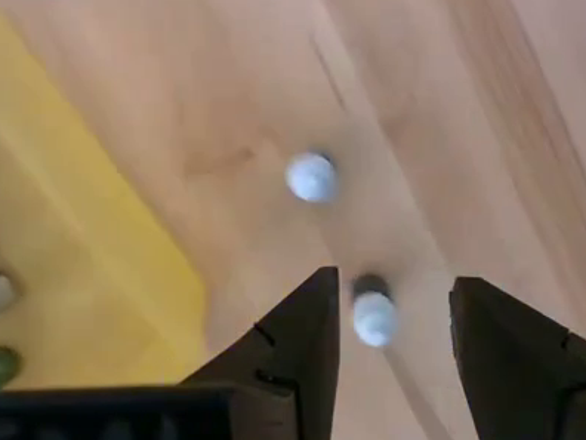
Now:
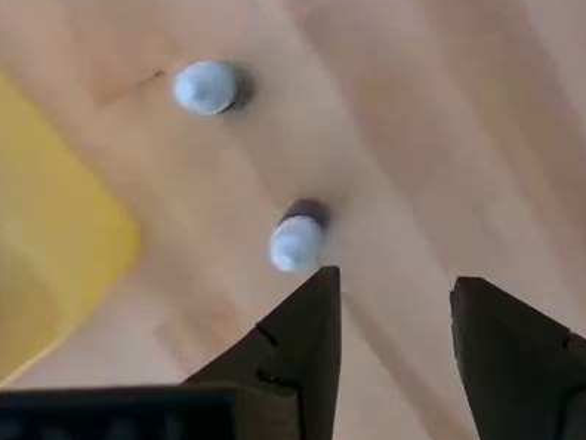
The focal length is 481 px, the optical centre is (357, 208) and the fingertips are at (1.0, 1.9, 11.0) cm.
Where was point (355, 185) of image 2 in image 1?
[417, 265]
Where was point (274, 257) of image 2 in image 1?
[362, 331]
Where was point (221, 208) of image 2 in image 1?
[291, 277]
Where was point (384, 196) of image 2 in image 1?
[441, 275]
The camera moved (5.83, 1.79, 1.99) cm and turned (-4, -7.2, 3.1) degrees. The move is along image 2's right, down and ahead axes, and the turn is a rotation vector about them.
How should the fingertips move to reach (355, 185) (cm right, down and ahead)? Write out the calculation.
Same point in image 1: (417, 265)
Lens distortion: small
Corrected for the turn = (417, 265) rotated by (4, 7.2, -3.1) degrees = (481, 227)
Parallax in x = 481 − 355 = 126 px
Pixels from centre = 481 − 357 = 124 px
Depth = (focal length × move right − pixels from centre × move ahead) ÷ parallax = (481 × 5.83 − 124 × 1.99) ÷ 126 = (2804.23 − 246.76) ÷ 126 = 2557.47 ÷ 126 = 20.3 cm
Right of the camera = (x − centre x) × depth ÷ focal length = (355 − 357) × 20.3 ÷ 481 = -0.1 cm
Down from the camera = (y − centre y) × depth ÷ focal length = (185 − 208) × 20.3 ÷ 481 = -1.0 cm
From the fingertips = (right, down, depth) − fingertips = (-0.1, -1.0, 20.3) − (1.0, 1.9, 11.0) = (-1.1, -2.9, 9.3) cm
Between the fingers? no
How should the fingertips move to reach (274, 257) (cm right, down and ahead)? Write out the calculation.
Same point in image 1: (362, 331)
Lens distortion: small
Corrected for the turn = (362, 331) rotated by (4, 7.2, -3.1) degrees = (428, 295)
Parallax in x = 428 − 274 = 154 px
Pixels from centre = 428 − 357 = 71 px
Depth = (focal length × move right − pixels from centre × move ahead) ÷ parallax = (481 × 5.83 − 71 × 1.99) ÷ 154 = (2804.23 − 141.29) ÷ 154 = 2662.94 ÷ 154 = 17.3 cm
Right of the camera = (x − centre x) × depth ÷ focal length = (274 − 357) × 17.3 ÷ 481 = -3.0 cm
Down from the camera = (y − centre y) × depth ÷ focal length = (257 − 208) × 17.3 ÷ 481 = 1.8 cm
From the fingertips = (right, down, depth) − fingertips = (-3.0, 1.8, 17.3) − (1.0, 1.9, 11.0) = (-4.0, -0.1, 6.3) cm
Between the fingers? no
